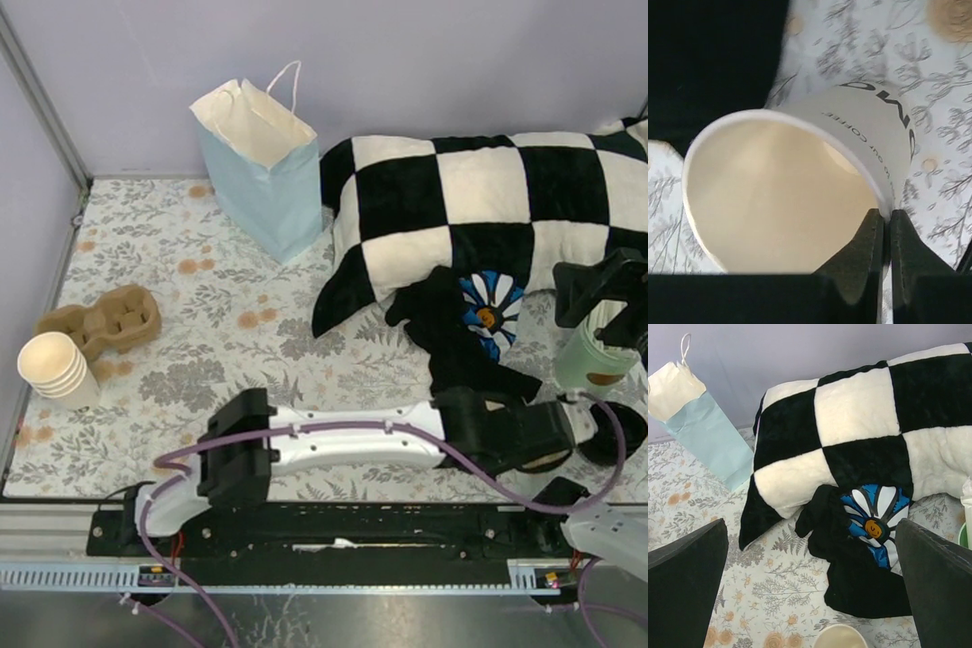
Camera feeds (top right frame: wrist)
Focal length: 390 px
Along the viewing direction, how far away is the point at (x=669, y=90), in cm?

around 25.2 centimetres

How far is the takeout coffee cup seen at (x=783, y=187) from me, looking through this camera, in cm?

around 19.6 centimetres

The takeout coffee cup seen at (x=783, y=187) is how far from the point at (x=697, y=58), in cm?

around 10.5 centimetres

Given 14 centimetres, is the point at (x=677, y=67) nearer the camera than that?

no

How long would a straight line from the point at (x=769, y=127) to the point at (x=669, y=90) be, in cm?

around 9.7 centimetres

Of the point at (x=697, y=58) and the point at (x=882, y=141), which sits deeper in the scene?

the point at (x=697, y=58)

